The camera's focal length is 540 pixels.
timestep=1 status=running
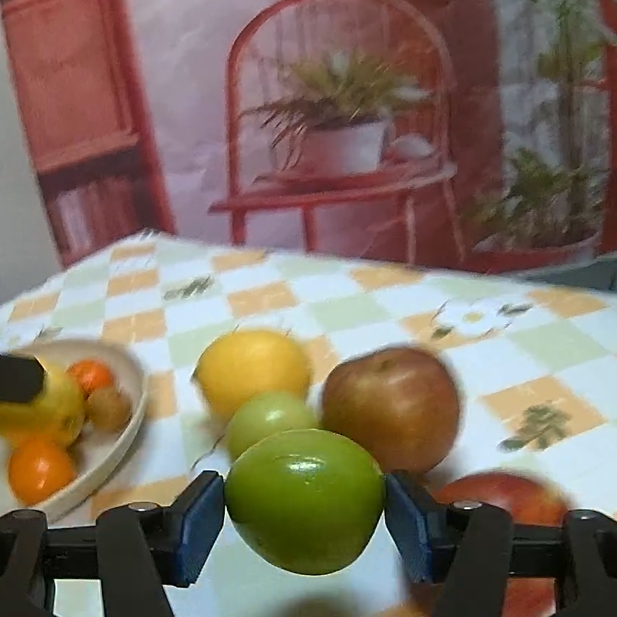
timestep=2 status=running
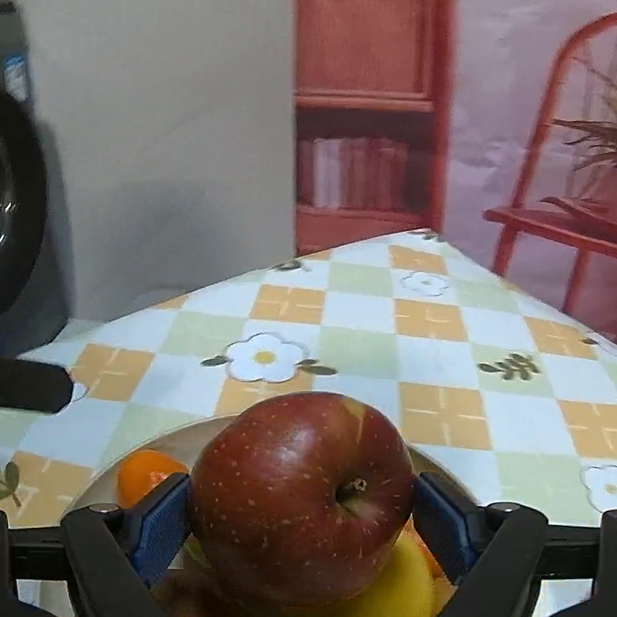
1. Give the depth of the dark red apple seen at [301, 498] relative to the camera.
about 0.112 metres
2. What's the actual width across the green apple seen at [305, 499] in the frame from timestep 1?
about 0.040 metres
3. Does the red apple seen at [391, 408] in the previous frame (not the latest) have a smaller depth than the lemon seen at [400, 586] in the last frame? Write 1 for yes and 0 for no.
0
